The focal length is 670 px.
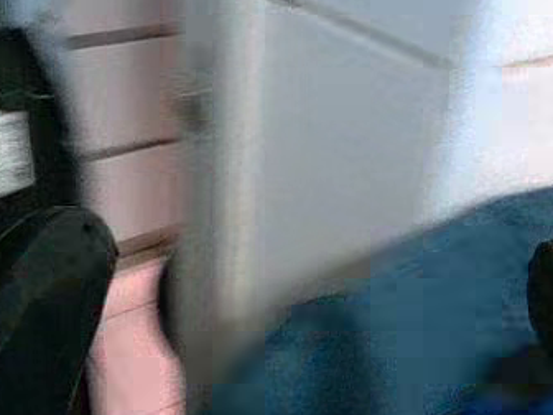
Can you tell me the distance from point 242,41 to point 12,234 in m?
0.25

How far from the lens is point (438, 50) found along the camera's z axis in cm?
23.8

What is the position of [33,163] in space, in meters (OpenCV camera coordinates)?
(-0.125, -0.022, 0.340)

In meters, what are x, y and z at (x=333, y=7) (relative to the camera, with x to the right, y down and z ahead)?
(0.023, -0.083, 0.275)

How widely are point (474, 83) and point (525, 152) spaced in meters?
0.03

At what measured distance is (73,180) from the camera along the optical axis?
35.9cm

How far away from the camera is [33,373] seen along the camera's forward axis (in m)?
0.07

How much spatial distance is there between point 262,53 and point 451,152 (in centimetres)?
11.3

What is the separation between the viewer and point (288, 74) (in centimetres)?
30.7

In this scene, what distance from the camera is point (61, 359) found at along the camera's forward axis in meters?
0.08

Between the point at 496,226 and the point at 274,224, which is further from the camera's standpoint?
the point at 274,224

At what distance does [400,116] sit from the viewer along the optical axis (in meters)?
0.26

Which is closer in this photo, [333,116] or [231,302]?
[333,116]

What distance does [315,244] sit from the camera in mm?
329

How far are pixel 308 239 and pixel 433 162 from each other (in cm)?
9.7

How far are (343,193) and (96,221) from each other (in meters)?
0.21

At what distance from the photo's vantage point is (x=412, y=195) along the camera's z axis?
265 mm

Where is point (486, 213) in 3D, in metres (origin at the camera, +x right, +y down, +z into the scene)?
(0.079, 0.002, 0.252)

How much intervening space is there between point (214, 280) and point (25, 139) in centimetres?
13.7

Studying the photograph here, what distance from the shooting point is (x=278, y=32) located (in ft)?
1.00
